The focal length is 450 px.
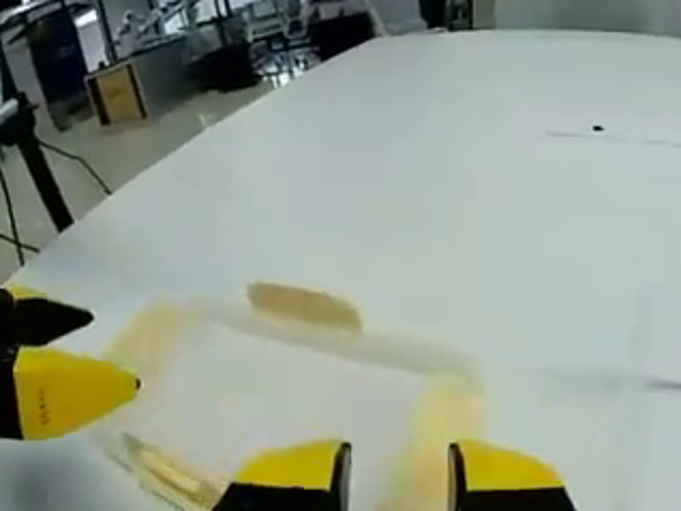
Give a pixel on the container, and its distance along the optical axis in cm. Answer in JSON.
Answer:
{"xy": [283, 383], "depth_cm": 20.0}

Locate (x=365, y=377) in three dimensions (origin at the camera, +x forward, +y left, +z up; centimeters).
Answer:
(19.4, -1.0, -5.4)

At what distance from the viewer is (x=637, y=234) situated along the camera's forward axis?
226 mm

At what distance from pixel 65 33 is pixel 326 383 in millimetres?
6256

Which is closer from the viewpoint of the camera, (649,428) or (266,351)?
(649,428)

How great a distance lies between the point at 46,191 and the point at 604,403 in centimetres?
77.3

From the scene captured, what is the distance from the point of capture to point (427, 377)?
0.610ft

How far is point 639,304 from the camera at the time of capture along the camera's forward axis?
18.4 centimetres

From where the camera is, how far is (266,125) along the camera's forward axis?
0.54 m

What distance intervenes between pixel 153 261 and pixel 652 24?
978 millimetres

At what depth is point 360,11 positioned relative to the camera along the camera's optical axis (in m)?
3.33

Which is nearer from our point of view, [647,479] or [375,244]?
[647,479]

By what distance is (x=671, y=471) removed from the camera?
0.12 m

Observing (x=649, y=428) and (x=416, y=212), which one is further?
(x=416, y=212)

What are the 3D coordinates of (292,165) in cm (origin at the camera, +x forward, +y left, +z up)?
(41.1, 4.6, 8.3)

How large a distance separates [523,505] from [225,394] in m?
0.15

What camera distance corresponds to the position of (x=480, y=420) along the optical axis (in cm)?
16.2

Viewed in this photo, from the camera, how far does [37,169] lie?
1.975ft
